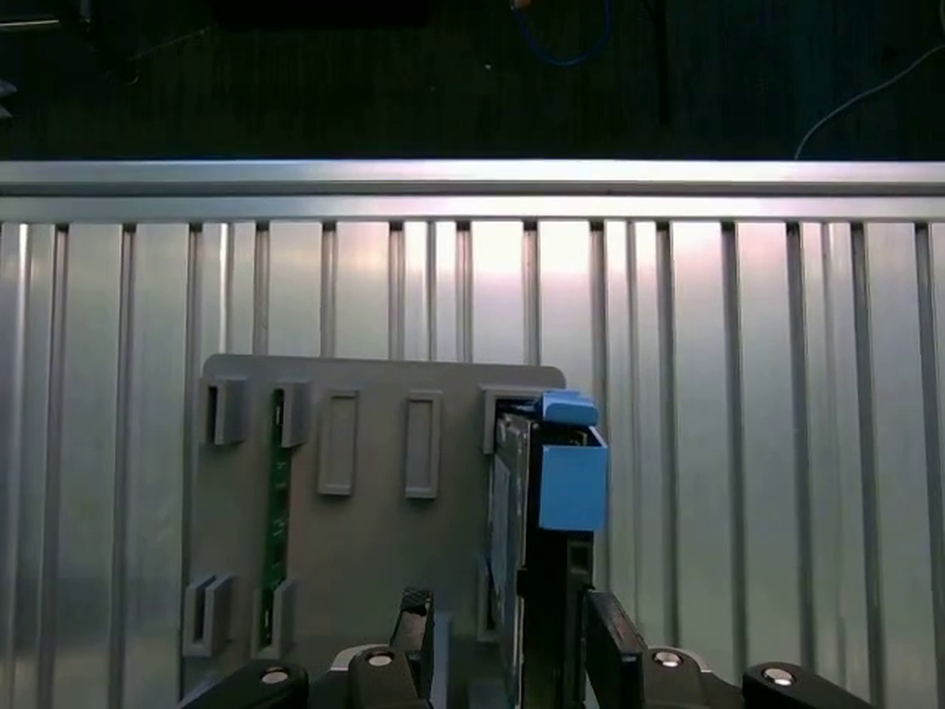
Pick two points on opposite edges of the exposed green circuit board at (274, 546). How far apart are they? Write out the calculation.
True size ≈ 13.2 cm
Opposite edges: (269, 643), (284, 394)
Size in pixels = √((284 − 269)² + (643 − 394)²) = 249 px
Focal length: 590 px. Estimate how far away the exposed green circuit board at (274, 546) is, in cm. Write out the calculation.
Depth = focal length × true size ÷ size in pixels = 590 × 13.2 ÷ 249 = 31.3 cm
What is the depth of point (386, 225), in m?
0.345
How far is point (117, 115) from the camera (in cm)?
117.6
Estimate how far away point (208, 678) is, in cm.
32.2
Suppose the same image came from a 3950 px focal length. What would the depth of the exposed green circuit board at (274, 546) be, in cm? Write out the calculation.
Depth = focal length × true size ÷ size in pixels = 3950 × 13.2 ÷ 249 = 209.4 cm
